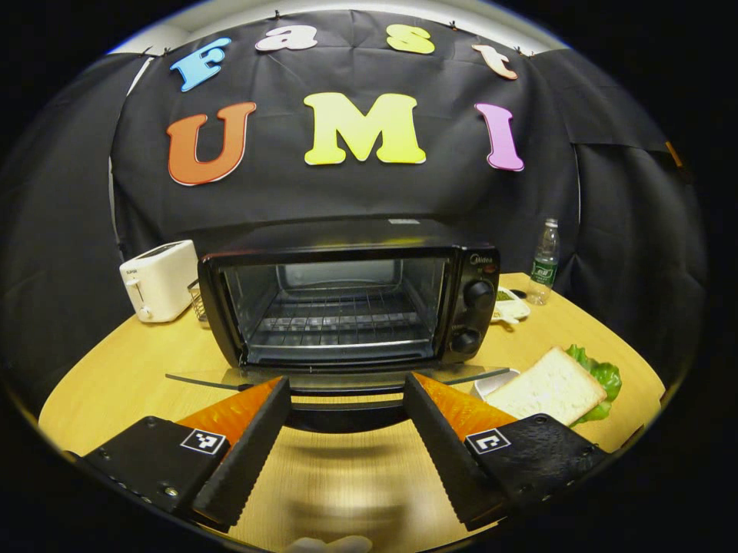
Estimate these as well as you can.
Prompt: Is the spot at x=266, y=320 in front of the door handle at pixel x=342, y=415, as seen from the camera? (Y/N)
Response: N

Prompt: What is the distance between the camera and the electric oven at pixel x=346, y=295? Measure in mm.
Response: ~423 millimetres

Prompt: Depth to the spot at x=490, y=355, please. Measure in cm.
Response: ~32.2 centimetres

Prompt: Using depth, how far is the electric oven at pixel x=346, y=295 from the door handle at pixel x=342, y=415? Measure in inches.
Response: ~11.8 inches

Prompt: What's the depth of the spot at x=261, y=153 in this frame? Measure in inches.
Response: ~21.0 inches

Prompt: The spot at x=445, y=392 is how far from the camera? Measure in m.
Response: ~0.119 metres

